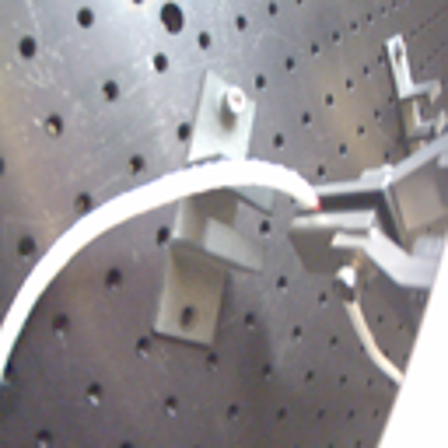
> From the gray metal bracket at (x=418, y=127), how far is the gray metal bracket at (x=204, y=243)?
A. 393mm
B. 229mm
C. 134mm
B
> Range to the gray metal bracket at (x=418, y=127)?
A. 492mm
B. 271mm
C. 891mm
B
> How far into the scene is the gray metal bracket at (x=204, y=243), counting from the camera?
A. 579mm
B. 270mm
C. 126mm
C
